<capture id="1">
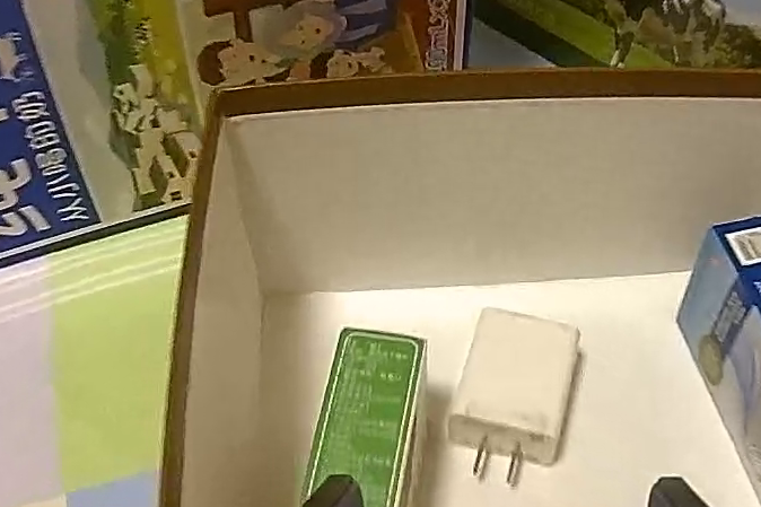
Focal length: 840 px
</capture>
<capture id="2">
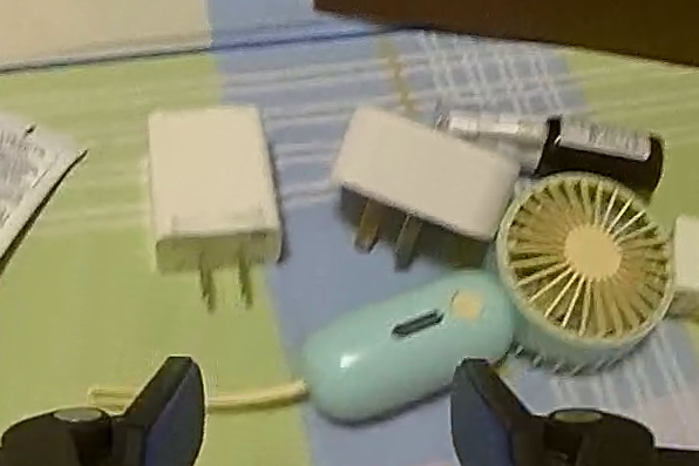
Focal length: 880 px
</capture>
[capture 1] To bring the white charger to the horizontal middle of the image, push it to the left.
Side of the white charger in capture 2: left.
